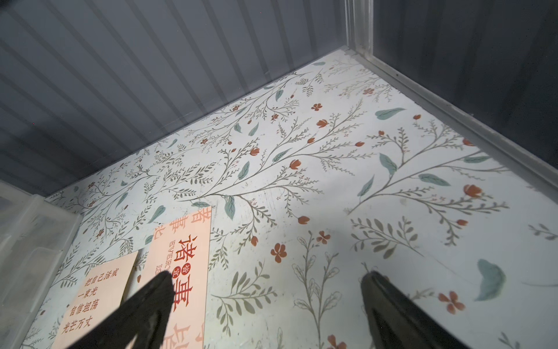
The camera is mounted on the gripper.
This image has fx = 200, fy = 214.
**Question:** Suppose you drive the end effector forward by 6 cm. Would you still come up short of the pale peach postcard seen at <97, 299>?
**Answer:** yes

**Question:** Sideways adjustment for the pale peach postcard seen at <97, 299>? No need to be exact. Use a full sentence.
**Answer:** Seen from the wrist camera, the pale peach postcard seen at <97, 299> is offset from the fingertips by 8 in to the left.

